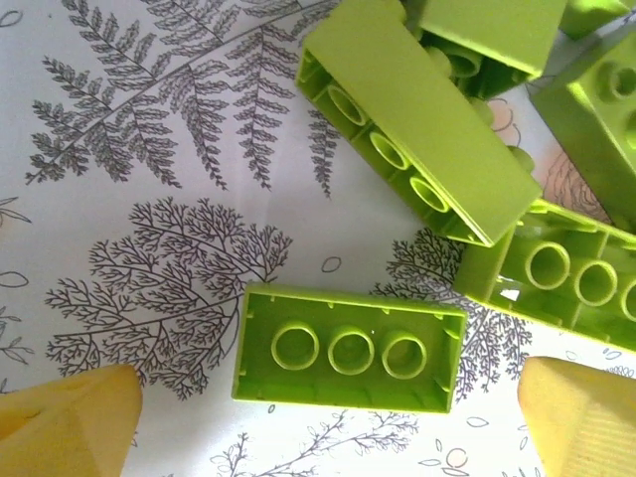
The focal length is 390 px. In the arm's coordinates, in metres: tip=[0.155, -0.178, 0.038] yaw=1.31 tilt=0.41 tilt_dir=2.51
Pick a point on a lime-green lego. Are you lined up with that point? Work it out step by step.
Lime-green lego: at (330, 348)
Going straight down, the gripper lands at: (318, 354)
Offset right in the picture ≈ 0.004 m
Offset up in the picture ≈ 0.002 m
Picture right, in the arm's axes = (cos(yaw), sin(yaw)) = (cos(1.31), sin(1.31)) = (0.258, 0.966)
Picture up, in the arm's axes = (-sin(yaw), cos(yaw)) = (-0.966, 0.258)
Move = offset right * picture right + offset up * picture up = 0.004 * (0.258, 0.966) + 0.002 * (-0.966, 0.258) = (-0.001, 0.004) m
Goal = tip + move = (0.155, -0.178) + (-0.001, 0.004) = (0.154, -0.174) m
Length of the move = sqrt((-0.001)^2 + 0.004^2) = 0.004 m
Lined up (within 0.02 m)? 0.004 < 0.02, so yes
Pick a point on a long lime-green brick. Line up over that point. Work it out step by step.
Long lime-green brick: at (586, 106)
Going straight down, the gripper lands at: (318, 354)
Offset right in the picture ≈ 0.075 m
Offset up in the picture ≈ 0.069 m
Picture right, in the arm's axes = (cos(yaw), sin(yaw)) = (cos(1.31), sin(1.31)) = (0.258, 0.966)
Picture up, in the arm's axes = (-sin(yaw), cos(yaw)) = (-0.966, 0.258)
Move = offset right * picture right + offset up * picture up = 0.075 * (0.258, 0.966) + 0.069 * (-0.966, 0.258) = (-0.047, 0.090) m
Goal = tip + move = (0.155, -0.178) + (-0.047, 0.090) = (0.108, -0.088) m
Length of the move = sqrt((-0.047)^2 + 0.090^2) = 0.102 m
Lined up before moving (within 0.02 m)? 0.102 >= 0.02, so no
